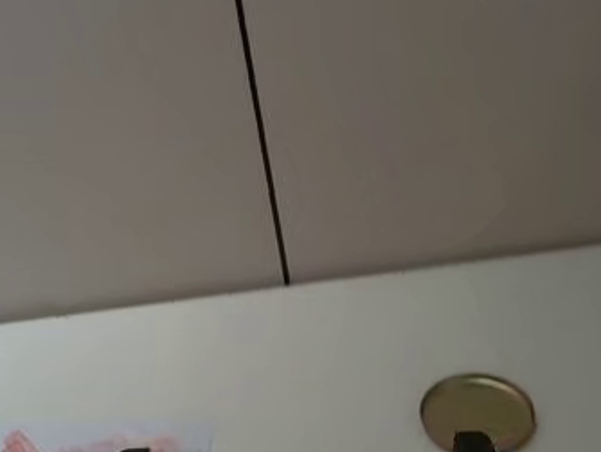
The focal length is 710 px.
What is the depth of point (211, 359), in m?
0.490
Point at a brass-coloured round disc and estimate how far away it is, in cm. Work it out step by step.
Pixel: (463, 404)
Endpoints: (421, 414), (533, 414)
Span in the image = 533 − 421 = 112 px
Actual span ≈ 6.3 cm
Distance from the camera = focal length × actual span ÷ span in the image = 710 × 6.3 ÷ 112 = 39.9 cm
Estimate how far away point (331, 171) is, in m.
0.525
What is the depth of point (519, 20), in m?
0.462
